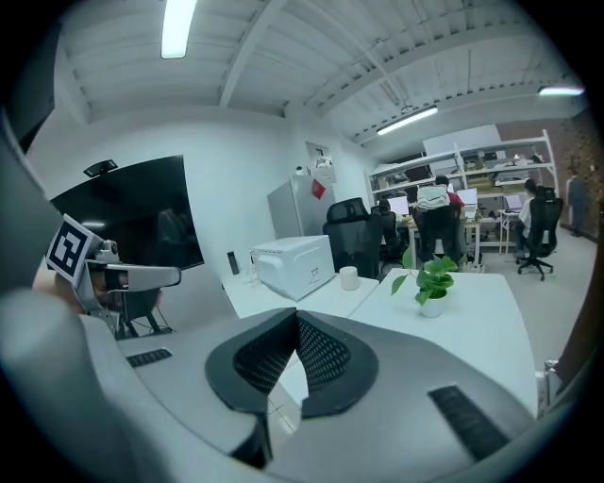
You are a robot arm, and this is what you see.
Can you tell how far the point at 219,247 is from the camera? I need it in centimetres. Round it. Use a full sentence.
Looking through the camera, the point at 219,247 is about 129 centimetres away.
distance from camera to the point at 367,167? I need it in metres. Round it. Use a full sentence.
The distance from the camera to the point at 367,167 is 3.10 metres.
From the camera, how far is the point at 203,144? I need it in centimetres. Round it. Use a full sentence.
The estimated depth of the point at 203,144 from the camera is 116 centimetres.
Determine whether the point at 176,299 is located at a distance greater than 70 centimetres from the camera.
Yes.
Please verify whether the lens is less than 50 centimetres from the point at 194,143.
No.
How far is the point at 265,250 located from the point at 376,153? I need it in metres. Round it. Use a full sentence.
A straight line from the point at 265,250 to the point at 376,153 would be 3.89 metres long.
